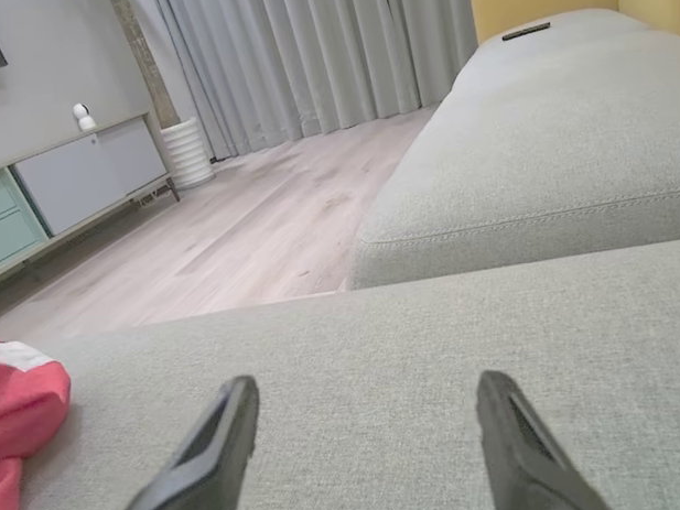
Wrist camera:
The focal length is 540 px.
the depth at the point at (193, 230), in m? 2.452 m.
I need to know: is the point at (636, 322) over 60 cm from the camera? No.
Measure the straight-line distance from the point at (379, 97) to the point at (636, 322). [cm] 370.9 cm.
